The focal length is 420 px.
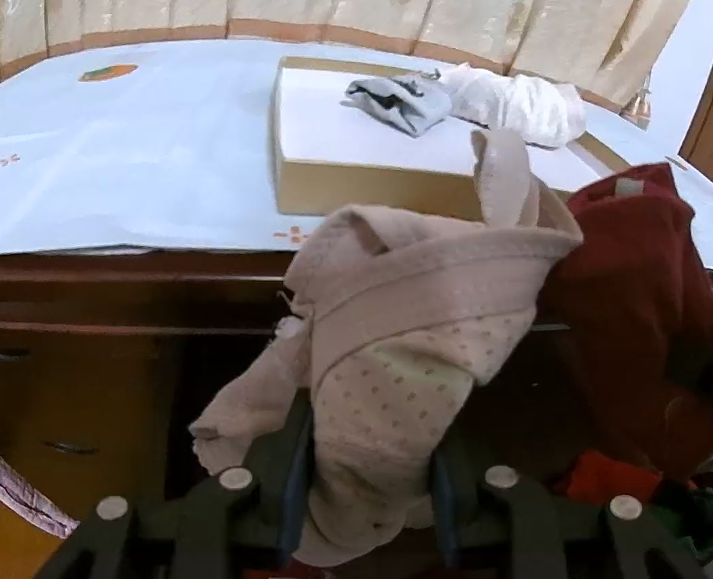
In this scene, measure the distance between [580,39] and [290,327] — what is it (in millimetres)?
827

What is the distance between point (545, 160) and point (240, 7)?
1.747 feet

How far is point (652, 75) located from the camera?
0.703 metres

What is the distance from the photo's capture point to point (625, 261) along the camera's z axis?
0.116 m

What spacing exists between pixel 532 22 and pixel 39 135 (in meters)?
0.767

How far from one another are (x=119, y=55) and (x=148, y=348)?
1.674ft

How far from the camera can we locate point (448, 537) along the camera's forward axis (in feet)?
0.223

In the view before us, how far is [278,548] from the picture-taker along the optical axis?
0.065 metres

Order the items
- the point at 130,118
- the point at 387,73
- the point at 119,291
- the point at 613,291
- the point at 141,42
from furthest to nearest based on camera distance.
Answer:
the point at 141,42, the point at 387,73, the point at 130,118, the point at 119,291, the point at 613,291

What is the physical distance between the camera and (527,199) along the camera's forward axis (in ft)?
0.358

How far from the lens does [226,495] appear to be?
72 millimetres

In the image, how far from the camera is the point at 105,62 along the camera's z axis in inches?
17.21

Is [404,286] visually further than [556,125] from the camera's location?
No

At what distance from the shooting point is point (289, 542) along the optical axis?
69 millimetres

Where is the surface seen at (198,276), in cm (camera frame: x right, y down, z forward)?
(-6.9, -0.6, 17.2)

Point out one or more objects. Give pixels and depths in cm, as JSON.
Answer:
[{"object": "beige underwear", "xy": [382, 374], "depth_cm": 9.3}]

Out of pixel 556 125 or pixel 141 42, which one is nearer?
pixel 556 125

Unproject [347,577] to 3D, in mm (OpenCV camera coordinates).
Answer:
(-6, 169, 201)
